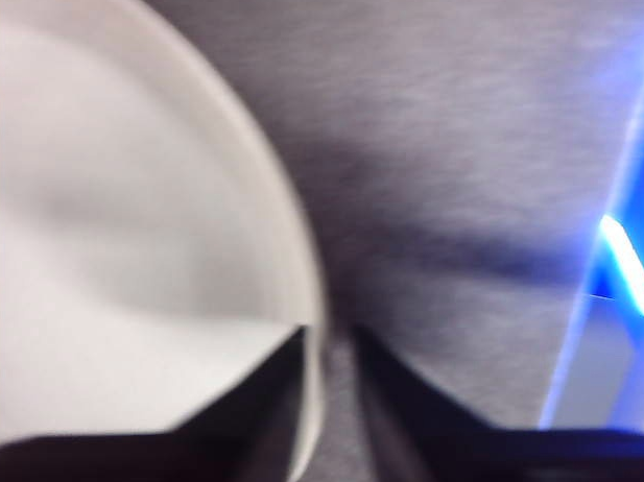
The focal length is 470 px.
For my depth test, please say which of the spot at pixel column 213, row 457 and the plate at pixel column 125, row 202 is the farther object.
the plate at pixel column 125, row 202
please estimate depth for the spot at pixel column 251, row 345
roughly 152 mm
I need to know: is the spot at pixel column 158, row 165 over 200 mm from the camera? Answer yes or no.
no
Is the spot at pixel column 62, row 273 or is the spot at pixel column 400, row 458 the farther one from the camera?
the spot at pixel column 62, row 273
